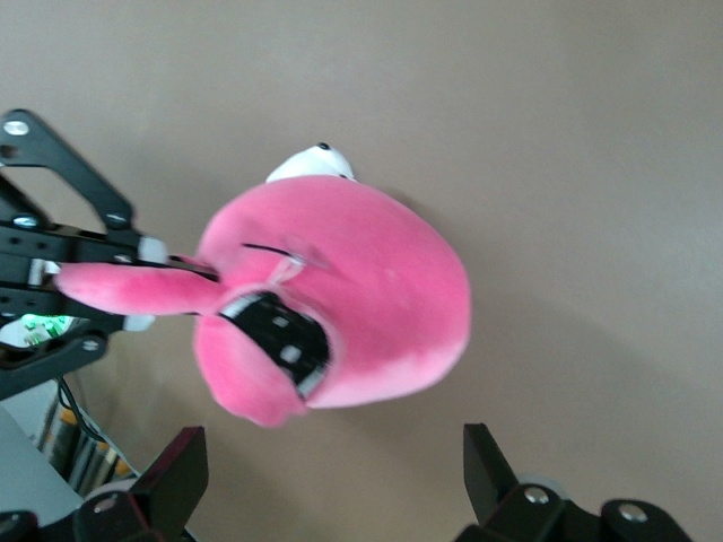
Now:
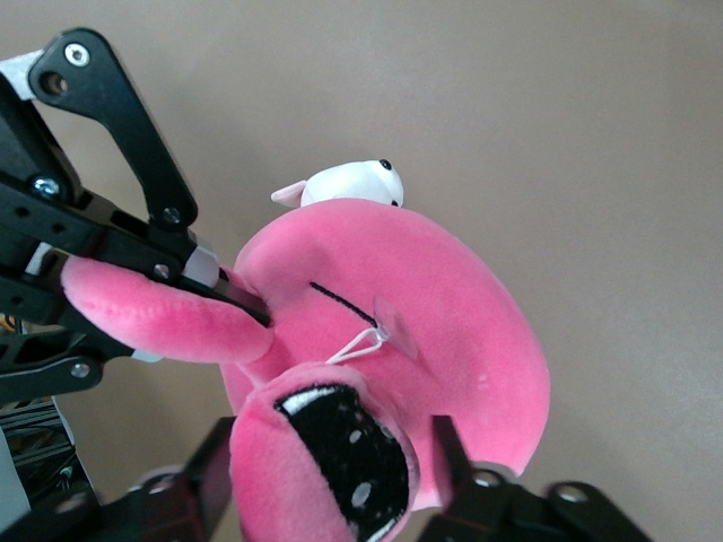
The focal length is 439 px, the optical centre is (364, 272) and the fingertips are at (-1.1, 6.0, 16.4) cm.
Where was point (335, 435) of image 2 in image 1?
[263, 321]
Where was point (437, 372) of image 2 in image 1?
[350, 276]
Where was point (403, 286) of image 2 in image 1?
[311, 224]
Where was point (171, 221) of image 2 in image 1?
[116, 221]
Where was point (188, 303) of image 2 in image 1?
[145, 272]
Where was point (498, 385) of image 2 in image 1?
[408, 276]
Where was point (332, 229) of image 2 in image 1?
[256, 203]
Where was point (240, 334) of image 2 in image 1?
[192, 287]
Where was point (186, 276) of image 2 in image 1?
[143, 259]
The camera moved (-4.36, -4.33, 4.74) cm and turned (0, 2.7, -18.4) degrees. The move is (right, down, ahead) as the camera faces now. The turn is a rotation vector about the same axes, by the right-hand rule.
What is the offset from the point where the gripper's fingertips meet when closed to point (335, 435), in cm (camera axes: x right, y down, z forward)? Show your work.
In image 1: (263, 321)
Lens distortion: small
Without the rotation = (263, 321) rotated by (0, -2.7, 18.4) degrees = (231, 283)
Shift in y = 283 - 435 = -152 px
Pixels from centre = 283 - 272 = 11 px
Depth = (focal length · move down - pixels from centre · move ahead) / shift = (439 · (-4.33) - 11 · 4.74) / (-152) = (-1900.87 - 52.14) / (-152) = -1953.01 / (-152) = 12.8 cm
Right of the camera = (x - centre x) · depth / focal length = (335 - 364) · 12.8 / 439 = -0.8 cm
Down from the camera = (y - centre y) · depth / focal length = (435 - 272) · 12.8 / 439 = 4.8 cm
Offset = (right, down, depth) - fingertips = (-0.8, 4.8, 12.8) - (-1.1, 6.0, 16.4) = (0.3, -1.2, -3.6) cm
Between the fingers? maybe
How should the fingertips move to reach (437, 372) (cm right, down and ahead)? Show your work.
In image 1: (350, 276)
Lens distortion: small
Without the rotation = (350, 276) rotated by (0, -2.7, 18.4) degrees = (329, 268)
Shift in x = 329 - 437 = -108 px
Pixels from centre = 329 - 364 = -35 px
Depth = (focal length · move right - pixels from centre · move ahead) / shift = (439 · (-4.36) - (-35) · 4.74) / (-108) = (-1914.04 - (-165.9)) / (-108) = -1748.14 / (-108) = 16.2 cm
Right of the camera = (x - centre x) · depth / focal length = (437 - 364) · 16.2 / 439 = 2.7 cm
Down from the camera = (y - centre y) · depth / focal length = (372 - 272) · 16.2 / 439 = 3.7 cm
Offset = (right, down, depth) - fingertips = (2.7, 3.7, 16.2) - (-1.1, 6.0, 16.4) = (3.8, -2.3, -0.2) cm
Between the fingers? no
